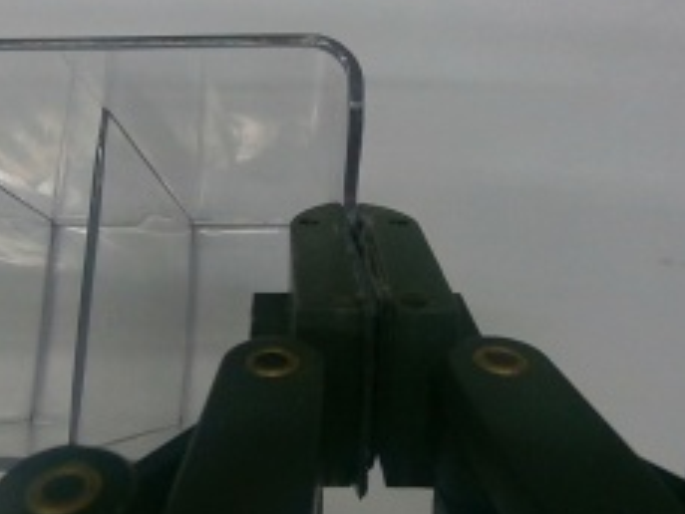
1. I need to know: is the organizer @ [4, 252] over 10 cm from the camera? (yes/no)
Yes.
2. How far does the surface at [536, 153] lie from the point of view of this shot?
19.5 cm.
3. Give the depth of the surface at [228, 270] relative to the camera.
18.5 cm.
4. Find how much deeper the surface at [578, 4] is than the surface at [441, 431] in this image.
12.9 cm.
